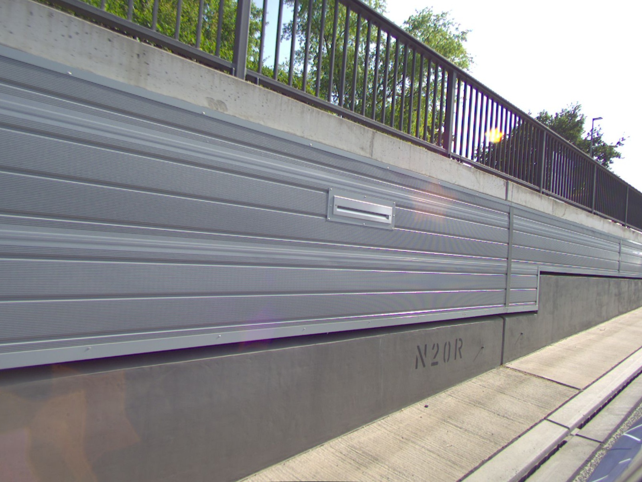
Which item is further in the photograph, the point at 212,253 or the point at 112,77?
the point at 212,253

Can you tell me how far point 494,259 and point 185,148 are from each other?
11.6ft

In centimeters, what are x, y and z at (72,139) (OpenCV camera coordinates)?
(-111, -43, 175)

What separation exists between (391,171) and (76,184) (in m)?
2.22

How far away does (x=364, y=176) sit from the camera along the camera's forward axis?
3.00 meters

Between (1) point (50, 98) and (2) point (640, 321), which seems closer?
(1) point (50, 98)

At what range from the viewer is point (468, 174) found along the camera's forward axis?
411cm

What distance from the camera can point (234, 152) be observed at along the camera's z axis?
2312 mm

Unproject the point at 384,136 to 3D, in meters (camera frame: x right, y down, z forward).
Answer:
(0.52, -0.81, 3.22)

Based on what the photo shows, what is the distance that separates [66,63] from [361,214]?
1966mm

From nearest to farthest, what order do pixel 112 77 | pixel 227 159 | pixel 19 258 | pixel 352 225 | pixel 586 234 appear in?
pixel 19 258 → pixel 112 77 → pixel 227 159 → pixel 352 225 → pixel 586 234

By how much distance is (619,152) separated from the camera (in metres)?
39.2

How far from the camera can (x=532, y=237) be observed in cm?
504

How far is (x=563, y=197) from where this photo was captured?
6.41 m

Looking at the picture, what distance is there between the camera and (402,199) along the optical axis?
10.9 feet

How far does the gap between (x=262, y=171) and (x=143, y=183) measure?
0.71 meters

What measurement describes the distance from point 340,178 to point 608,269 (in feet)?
22.2

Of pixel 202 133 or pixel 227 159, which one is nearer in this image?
pixel 202 133

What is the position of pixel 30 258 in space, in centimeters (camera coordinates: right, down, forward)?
(-124, 7, 168)

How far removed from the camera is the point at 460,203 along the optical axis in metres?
3.93

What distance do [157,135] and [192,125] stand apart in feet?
0.65

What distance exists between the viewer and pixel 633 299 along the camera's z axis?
338 inches

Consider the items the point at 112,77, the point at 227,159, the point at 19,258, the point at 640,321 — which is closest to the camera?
the point at 19,258
